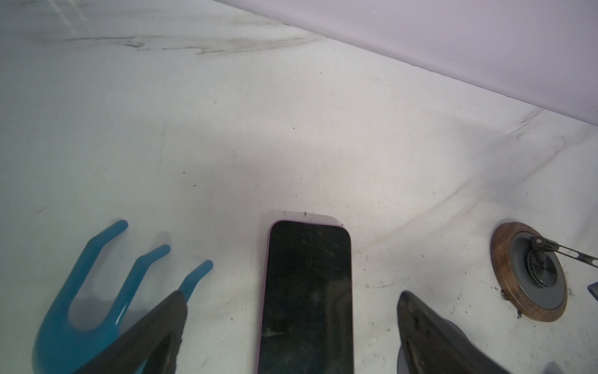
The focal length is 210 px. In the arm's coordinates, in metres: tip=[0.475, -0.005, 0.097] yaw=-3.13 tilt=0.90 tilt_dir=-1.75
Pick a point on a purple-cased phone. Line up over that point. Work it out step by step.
Purple-cased phone: pixel (307, 291)
Spot straight below the gripper: (273, 294)
Offset right in the picture: about 0.026 m
Offset up in the picture: about 0.002 m
Picture right, in the arm's axes = (cos(yaw), sin(yaw)) = (cos(-3.13), sin(-3.13)) = (-1.000, -0.012)
Picture up, in the arm's axes = (-sin(yaw), cos(yaw)) = (0.012, -1.000)
Move = offset right * picture right + offset up * picture up = 0.026 * (-1.000, -0.012) + 0.002 * (0.012, -1.000) = (-0.026, -0.002) m
Goal = tip + move = (0.475, -0.005) + (-0.026, -0.002) = (0.449, -0.007) m
Distance to move = sqrt((-0.026)^2 + (-0.002)^2) = 0.026 m
Already lined up (within 0.02 m)? 0.026 >= 0.02, so no
